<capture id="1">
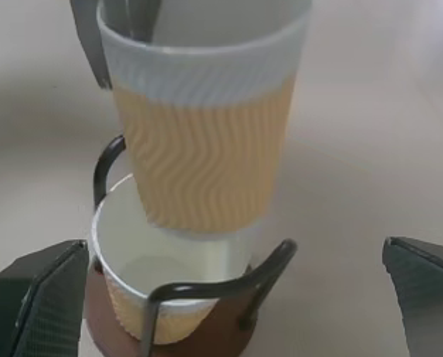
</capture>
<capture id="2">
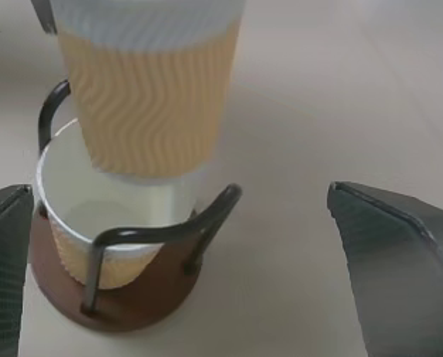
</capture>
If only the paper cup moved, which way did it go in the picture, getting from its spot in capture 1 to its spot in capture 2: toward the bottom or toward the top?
toward the top
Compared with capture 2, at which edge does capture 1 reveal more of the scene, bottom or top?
top
